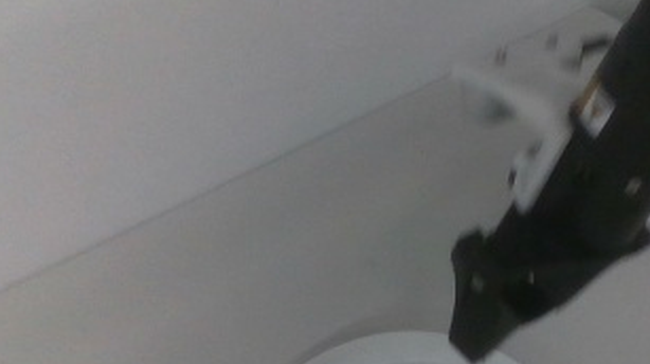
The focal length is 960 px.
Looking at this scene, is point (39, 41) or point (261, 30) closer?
point (39, 41)

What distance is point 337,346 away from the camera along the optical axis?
1.938 feet

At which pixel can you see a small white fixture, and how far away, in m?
[532, 92], 0.432 m

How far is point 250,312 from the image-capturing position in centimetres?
64.6

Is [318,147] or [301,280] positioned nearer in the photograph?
[301,280]

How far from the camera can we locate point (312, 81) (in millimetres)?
755

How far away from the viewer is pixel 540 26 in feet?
2.91

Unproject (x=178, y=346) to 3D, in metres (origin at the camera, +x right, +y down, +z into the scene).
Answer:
(-0.095, 0.107, 0.629)

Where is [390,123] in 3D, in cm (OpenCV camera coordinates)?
(5.4, -4.8, 78.8)

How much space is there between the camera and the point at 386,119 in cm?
79.3

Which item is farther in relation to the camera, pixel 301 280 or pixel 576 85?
pixel 301 280

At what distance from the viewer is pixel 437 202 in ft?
2.33

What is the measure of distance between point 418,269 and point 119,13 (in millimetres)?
255

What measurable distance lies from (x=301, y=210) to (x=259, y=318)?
0.352 ft

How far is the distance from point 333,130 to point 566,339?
0.28 metres

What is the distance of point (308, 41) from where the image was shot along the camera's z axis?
2.406 ft

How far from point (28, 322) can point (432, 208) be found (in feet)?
0.95

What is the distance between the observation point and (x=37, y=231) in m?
0.68
